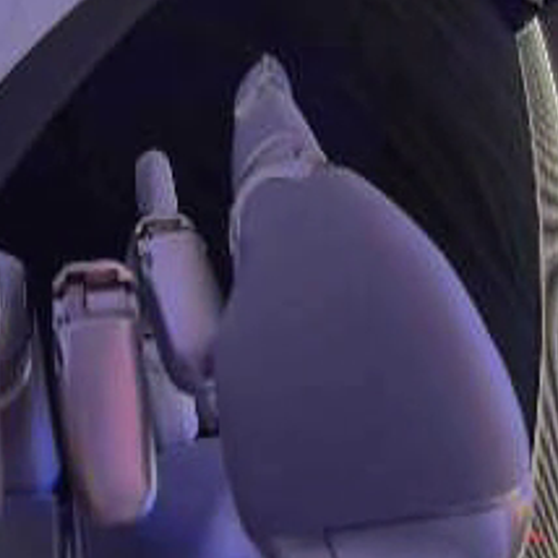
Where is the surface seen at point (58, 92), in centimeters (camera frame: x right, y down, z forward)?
(-19.0, -12.6, 24.6)

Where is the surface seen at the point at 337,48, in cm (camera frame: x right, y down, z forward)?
(17.8, -53.1, 91.7)

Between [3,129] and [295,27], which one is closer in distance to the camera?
[3,129]

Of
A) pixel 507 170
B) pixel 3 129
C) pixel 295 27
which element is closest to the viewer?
pixel 3 129

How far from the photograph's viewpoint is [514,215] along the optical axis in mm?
1229

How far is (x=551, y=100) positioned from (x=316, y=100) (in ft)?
5.798

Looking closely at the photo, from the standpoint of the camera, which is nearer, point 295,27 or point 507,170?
point 295,27

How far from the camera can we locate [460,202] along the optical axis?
1041 millimetres

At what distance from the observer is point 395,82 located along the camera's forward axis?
1014 mm

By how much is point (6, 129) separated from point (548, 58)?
2.734 m

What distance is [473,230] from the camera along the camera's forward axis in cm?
104.5

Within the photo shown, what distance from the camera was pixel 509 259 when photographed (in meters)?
1.132

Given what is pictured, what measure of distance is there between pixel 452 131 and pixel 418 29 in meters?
0.381

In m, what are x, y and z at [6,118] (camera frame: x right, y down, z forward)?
(-0.193, -0.087, 0.189)

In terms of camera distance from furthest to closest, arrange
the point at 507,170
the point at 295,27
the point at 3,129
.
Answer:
the point at 507,170 > the point at 295,27 > the point at 3,129

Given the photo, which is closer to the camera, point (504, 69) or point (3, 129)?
point (3, 129)

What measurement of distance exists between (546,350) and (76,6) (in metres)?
1.541

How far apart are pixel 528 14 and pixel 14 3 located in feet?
10.390

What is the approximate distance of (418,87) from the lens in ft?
3.534

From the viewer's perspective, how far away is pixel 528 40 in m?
1.938

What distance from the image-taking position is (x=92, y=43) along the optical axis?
25.2 cm

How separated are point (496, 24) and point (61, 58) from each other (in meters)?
2.539

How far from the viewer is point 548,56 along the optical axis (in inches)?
68.69
